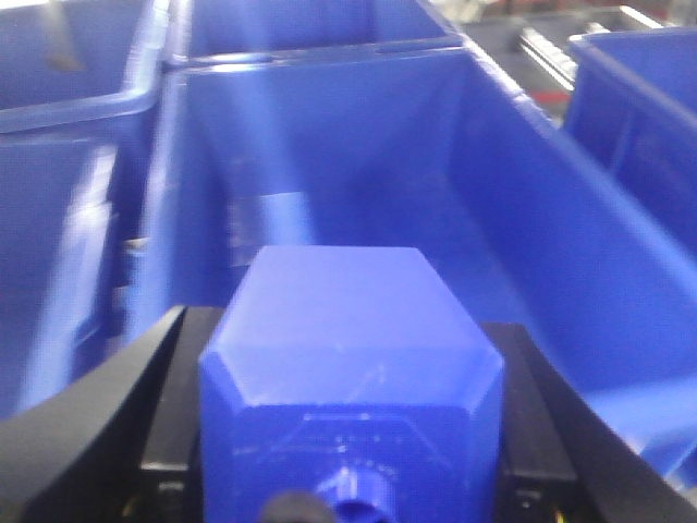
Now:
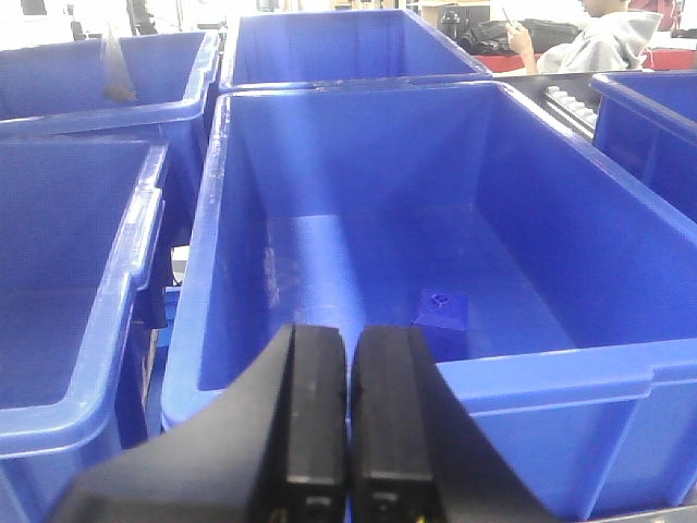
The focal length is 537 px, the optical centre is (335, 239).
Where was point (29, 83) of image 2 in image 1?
out of view
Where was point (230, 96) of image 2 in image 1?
[184, 73]
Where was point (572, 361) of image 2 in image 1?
hidden
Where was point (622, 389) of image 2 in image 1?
hidden
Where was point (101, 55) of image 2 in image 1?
[45, 21]
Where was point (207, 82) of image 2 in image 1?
[158, 62]
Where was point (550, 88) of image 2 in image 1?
[526, 31]
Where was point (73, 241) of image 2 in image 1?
[25, 242]
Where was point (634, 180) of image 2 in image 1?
[602, 178]
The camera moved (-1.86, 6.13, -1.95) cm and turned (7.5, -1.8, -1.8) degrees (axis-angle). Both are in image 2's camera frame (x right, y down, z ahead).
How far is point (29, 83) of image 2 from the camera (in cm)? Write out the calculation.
In image 1: out of view, so can't triangulate
Depth: about 76.0 cm
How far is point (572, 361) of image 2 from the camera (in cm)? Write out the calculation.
In image 1: hidden, so can't triangulate
Depth: about 27.2 cm
